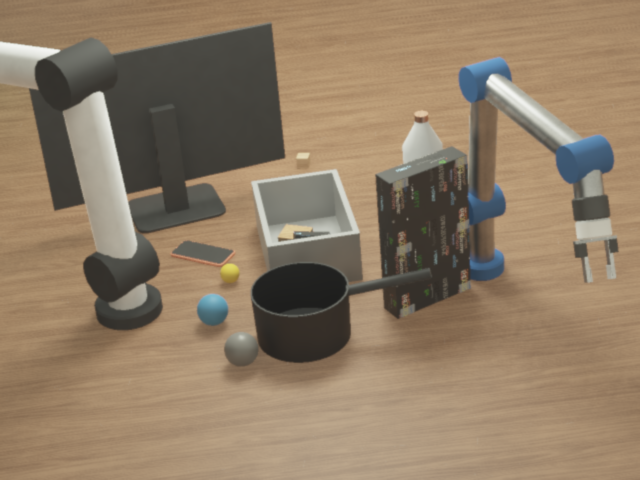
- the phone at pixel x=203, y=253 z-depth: 3.07 metres
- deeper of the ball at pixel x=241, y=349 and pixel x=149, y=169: pixel x=149, y=169
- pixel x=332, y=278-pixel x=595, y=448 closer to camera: pixel x=595, y=448
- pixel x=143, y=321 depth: 2.84 metres
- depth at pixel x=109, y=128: 2.69 metres
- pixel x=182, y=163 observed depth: 3.19 metres
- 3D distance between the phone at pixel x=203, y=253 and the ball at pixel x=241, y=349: 0.47 metres
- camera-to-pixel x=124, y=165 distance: 3.17 metres
